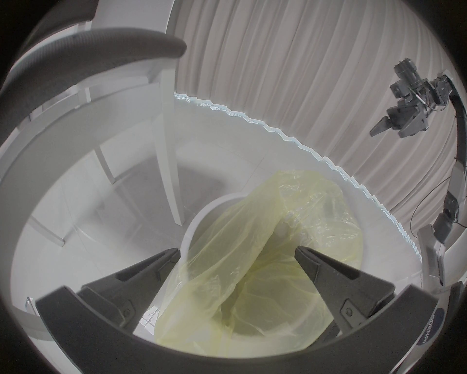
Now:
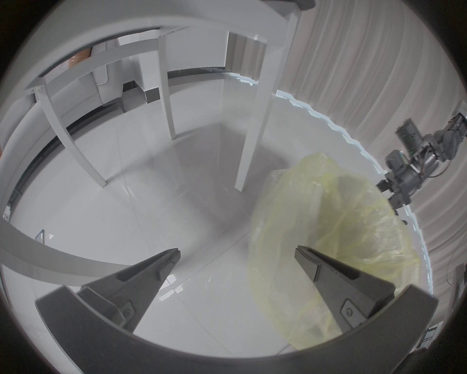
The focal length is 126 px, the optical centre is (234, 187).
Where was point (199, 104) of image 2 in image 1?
[134, 136]
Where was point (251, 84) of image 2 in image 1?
[188, 101]
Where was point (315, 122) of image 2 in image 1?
[251, 129]
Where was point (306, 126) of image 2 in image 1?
[241, 136]
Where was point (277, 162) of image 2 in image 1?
[213, 184]
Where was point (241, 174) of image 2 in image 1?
[174, 211]
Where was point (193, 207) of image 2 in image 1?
[143, 249]
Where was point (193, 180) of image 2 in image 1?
[137, 223]
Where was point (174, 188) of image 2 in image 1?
[122, 235]
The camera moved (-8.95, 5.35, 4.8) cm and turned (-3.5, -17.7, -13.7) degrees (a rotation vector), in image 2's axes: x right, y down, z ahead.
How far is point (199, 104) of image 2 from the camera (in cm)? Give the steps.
Same point in image 1: (134, 136)
Lens distortion: too large to triangulate
Depth by eye ≈ 70.4 cm
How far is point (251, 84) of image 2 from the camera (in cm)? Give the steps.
Same point in image 1: (188, 101)
Lens distortion: too large to triangulate
Depth by eye ≈ 120.6 cm
